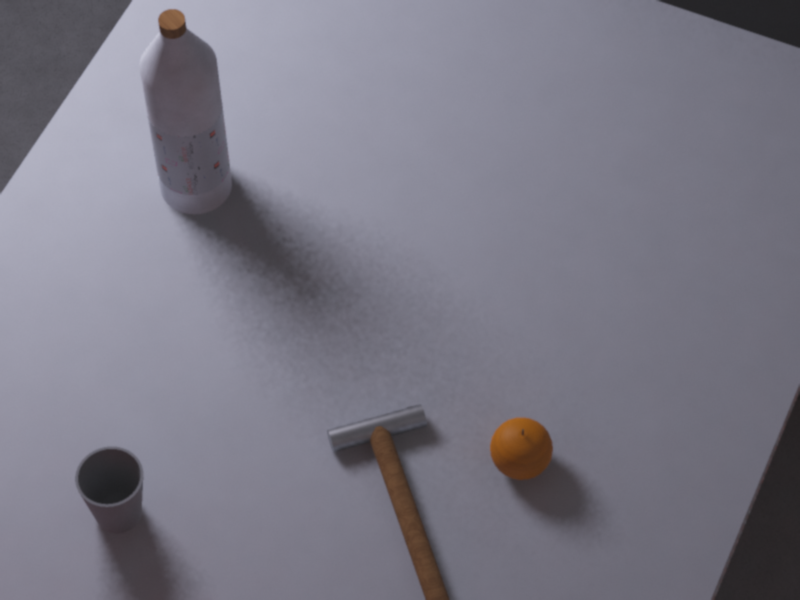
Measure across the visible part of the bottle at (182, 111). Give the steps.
True span ≈ 8.6 cm
Opposite edges: (148, 117), (222, 105)
Span in the image = √((222 − 148)² + (117 − 105)²) = 75 px
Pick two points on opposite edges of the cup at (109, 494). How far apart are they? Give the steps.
True span ≈ 9.4 cm
Opposite edges: (109, 447), (109, 531)
Span in the image = 531 − 447 = 84 px
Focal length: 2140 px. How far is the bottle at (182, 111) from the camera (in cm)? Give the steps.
Distance from the camera = focal length × true span / span in the image = 2140 × 8.6 / 75 = 245.4 cm
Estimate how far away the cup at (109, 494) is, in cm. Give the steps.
Distance from the camera = focal length × true span / span in the image = 2140 × 9.4 / 84 = 239.5 cm
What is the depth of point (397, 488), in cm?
236.3
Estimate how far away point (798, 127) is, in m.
2.66
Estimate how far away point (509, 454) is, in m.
2.35
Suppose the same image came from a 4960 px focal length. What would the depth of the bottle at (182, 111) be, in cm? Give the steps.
Distance from the camera = focal length × true span / span in the image = 4960 × 8.6 / 75 = 568.7 cm
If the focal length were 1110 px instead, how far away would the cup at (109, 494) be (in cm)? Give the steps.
Distance from the camera = focal length × true span / span in the image = 1110 × 9.4 / 84 = 124.2 cm
